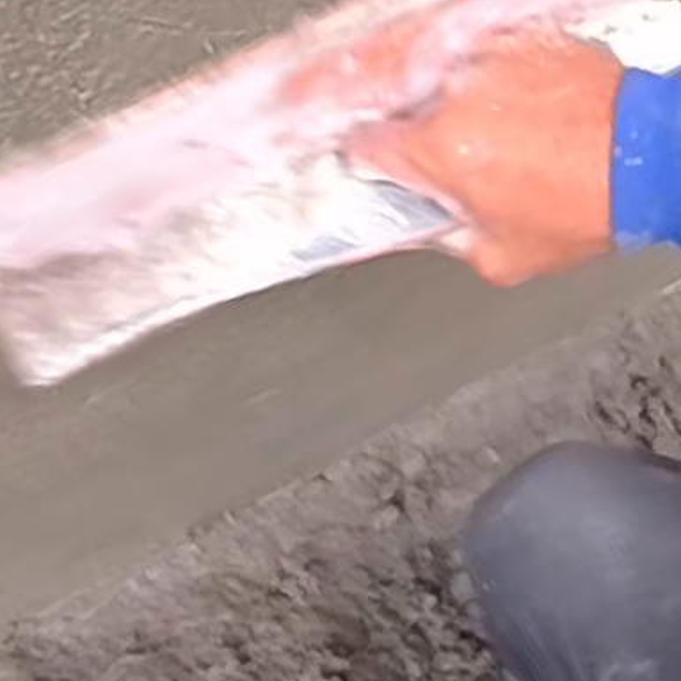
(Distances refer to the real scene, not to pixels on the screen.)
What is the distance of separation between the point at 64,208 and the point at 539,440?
0.648m

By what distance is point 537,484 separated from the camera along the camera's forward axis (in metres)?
0.565

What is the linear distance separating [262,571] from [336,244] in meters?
0.561

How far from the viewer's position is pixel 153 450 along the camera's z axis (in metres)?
0.704

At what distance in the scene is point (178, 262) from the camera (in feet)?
1.308

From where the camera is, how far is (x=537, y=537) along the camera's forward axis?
0.542m

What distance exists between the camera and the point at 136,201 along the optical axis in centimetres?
38.6

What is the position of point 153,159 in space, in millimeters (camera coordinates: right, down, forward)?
(-63, -61, 364)

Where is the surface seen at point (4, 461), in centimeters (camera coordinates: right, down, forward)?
(-17.6, 6.4, 56.6)

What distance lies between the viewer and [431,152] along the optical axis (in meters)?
0.372

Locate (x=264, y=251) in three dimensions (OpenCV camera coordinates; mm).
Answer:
(-28, -33, 402)

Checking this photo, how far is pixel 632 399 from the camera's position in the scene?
94.9cm

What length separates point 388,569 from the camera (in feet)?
2.963

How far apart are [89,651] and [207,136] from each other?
25.33 inches

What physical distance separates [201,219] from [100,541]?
47.2cm

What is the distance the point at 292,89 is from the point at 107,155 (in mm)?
68

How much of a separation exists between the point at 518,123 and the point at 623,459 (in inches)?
10.13

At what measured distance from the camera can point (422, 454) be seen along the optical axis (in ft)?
3.076

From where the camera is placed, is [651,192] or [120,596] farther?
[120,596]

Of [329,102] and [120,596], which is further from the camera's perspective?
[120,596]
